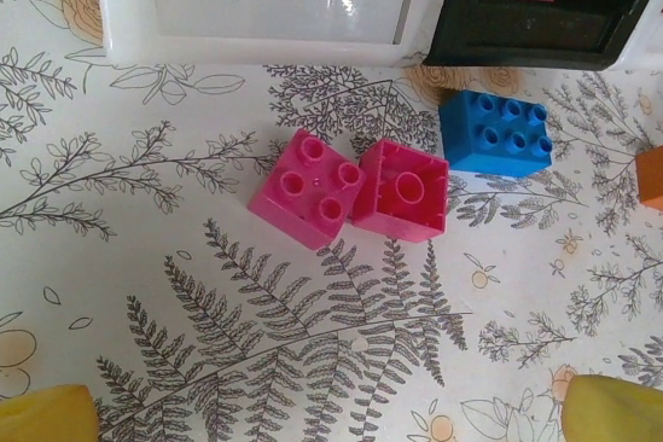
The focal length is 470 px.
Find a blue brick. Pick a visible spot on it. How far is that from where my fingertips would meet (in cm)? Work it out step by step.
Where the fingertips would meet: pixel (328, 404), depth ≈ 9.4 cm
Blue brick: pixel (493, 134), depth ≈ 20.8 cm
Forward = object depth - fingertip depth = 20.8 - 9.4 = 11.4 cm
Right of the fingertips ≈ 7.5 cm
Down from the fingertips ≈ -7.8 cm
Total distance = √(forward² + right² + down²) = √(11.4² + 7.5² + (-7.8)²) = 15.7 cm
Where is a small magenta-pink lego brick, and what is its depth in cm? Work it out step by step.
Position in the image: (306, 198)
Edges: (284, 232), (337, 153)
Apparent span = √((337 - 284)² + (232 - 153)²) = 95 px
Physical span ≈ 3.6 cm
Depth = focal length × physical span / apparent span = 470 × 3.6 / 95 = 17.8 cm
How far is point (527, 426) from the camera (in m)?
0.20
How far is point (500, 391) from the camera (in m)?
0.20
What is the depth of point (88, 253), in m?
0.15
